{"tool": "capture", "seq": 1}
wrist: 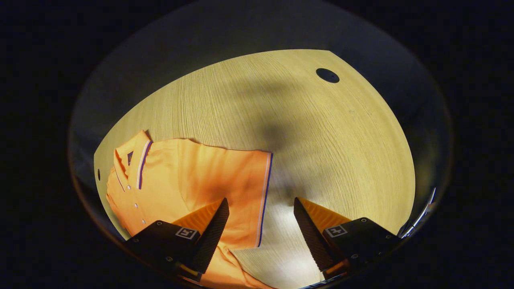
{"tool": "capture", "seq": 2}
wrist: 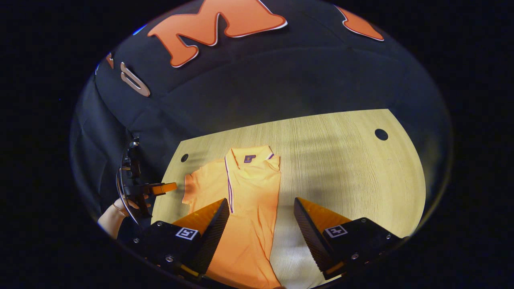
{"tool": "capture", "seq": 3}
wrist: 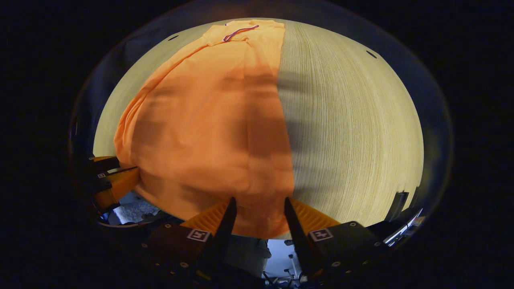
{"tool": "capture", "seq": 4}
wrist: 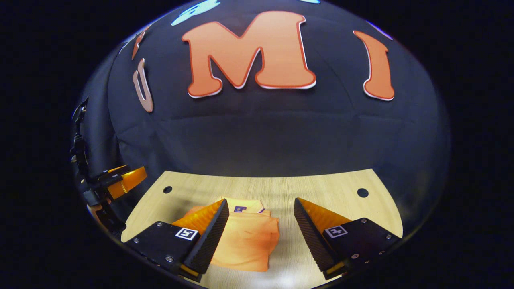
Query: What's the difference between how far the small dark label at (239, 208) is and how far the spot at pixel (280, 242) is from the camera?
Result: 13.1 cm
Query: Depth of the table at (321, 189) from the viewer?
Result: 39.8 cm
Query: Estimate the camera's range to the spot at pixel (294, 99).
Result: 29.4 cm
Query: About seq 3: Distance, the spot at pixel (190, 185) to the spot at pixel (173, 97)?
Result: 14.1 cm
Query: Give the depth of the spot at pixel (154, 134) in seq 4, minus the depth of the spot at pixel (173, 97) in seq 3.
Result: 30.3 cm
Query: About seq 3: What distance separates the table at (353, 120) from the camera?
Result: 13.8 cm
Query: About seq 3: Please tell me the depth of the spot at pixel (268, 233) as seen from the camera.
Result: 12.1 cm
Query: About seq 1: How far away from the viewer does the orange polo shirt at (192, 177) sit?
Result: 15.4 cm
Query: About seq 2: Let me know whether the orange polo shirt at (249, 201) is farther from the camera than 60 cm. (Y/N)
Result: N
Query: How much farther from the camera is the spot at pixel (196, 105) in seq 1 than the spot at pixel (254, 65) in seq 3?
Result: 3.4 cm
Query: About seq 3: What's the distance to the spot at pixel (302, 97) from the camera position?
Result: 14.5 cm
